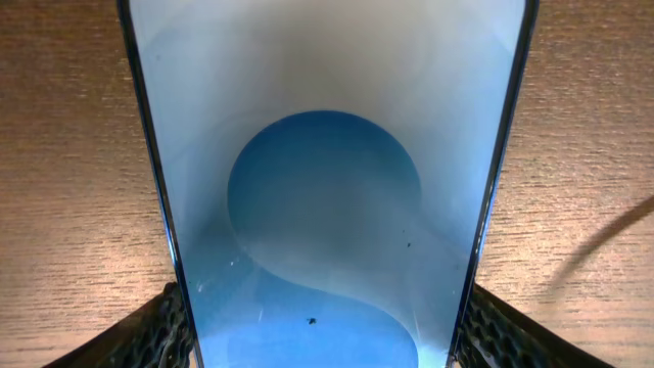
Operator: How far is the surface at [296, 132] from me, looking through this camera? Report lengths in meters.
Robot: About 0.071 m
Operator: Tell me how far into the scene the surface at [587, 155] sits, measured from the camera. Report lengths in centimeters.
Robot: About 11.2 cm
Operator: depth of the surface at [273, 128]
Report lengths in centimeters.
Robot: About 7.1 cm
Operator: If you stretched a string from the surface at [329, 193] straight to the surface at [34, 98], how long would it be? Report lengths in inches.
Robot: About 4.1 in
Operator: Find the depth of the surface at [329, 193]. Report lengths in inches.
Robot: About 3.0 in
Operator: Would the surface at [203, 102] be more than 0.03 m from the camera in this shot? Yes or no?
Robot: Yes
